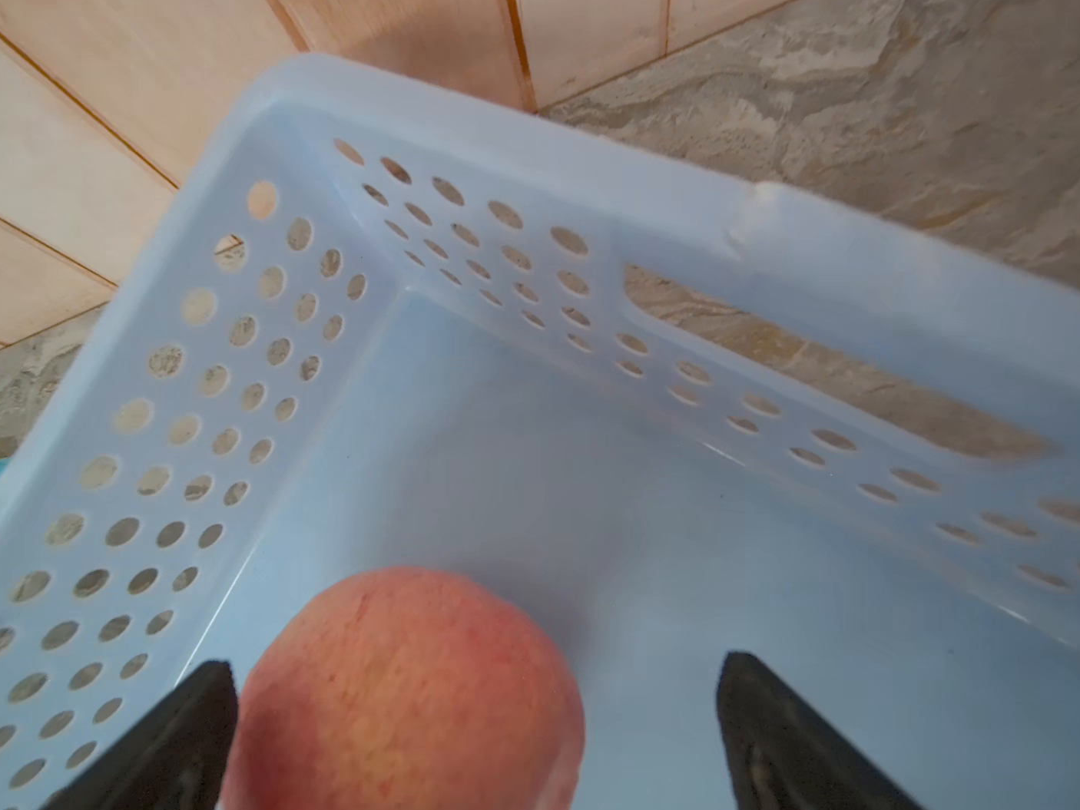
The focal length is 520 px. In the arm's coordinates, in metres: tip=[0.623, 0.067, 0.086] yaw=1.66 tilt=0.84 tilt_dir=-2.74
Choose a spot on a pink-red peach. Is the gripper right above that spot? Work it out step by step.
Pink-red peach: at (409, 741)
Going straight down, the gripper lands at: (473, 691)
Gap right in the image ≈ -0.008 m
Gap up in the image ≈ -0.005 m
Image right, in the arm's axes = (cos(yaw), sin(yaw)) = (cos(1.66), sin(1.66)) = (-0.089, 0.996)
Image up, in the arm's axes = (-sin(yaw), cos(yaw)) = (-0.996, -0.089)
Move = gap right * image right + gap up * image up = -0.008 * (-0.089, 0.996) + (-0.005) * (-0.996, -0.089) = (0.006, -0.008) m
Target = tip + move = (0.623, 0.067) + (0.006, -0.008) = (0.629, 0.059) m
Distance to move = sqrt(0.006^2 + (-0.008)^2) = 0.010 m
Lined up (within 0.02 m)? 0.010 < 0.02, so yes
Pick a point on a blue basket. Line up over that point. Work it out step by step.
Blue basket: at (348, 392)
Going straight down, the gripper lands at: (473, 691)
Gap right in the image ≈ -0.060 m
Gap up in the image ≈ 0.075 m
Image right, in the arm's axes = (cos(yaw), sin(yaw)) = (cos(1.66), sin(1.66)) = (-0.089, 0.996)
Image up, in the arm's axes = (-sin(yaw), cos(yaw)) = (-0.996, -0.089)
Move = gap right * image right + gap up * image up = -0.060 * (-0.089, 0.996) + 0.075 * (-0.996, -0.089) = (-0.069, -0.066) m
Target = tip + move = (0.623, 0.067) + (-0.069, -0.066) = (0.554, 0.001) m
Distance to move = sqrt((-0.069)^2 + (-0.066)^2) = 0.095 m
Lined up to begin with (within 0.02 m)? 0.095 >= 0.02, so no
